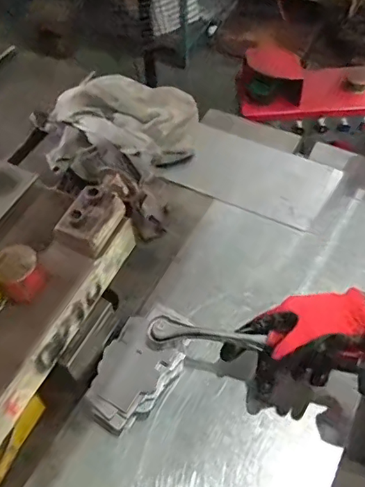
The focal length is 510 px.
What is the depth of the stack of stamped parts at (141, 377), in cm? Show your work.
Edges: (182, 316), (98, 422)
Real size: about 14.3 cm
Size in pixels = sqrt((182 - 98)^2 + (422 - 316)^2) = 135 px
Distance = focal length * real size / size in pixels = 510 * 14.3 / 135 = 54.0 cm
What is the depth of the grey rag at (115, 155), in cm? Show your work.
Edges: (139, 82), (140, 240)
Real size: about 23.2 cm
Size in pixels = sqrt((140 - 139)^2 + (240 - 82)^2) = 158 px
Distance = focal length * real size / size in pixels = 510 * 23.2 / 158 = 74.9 cm
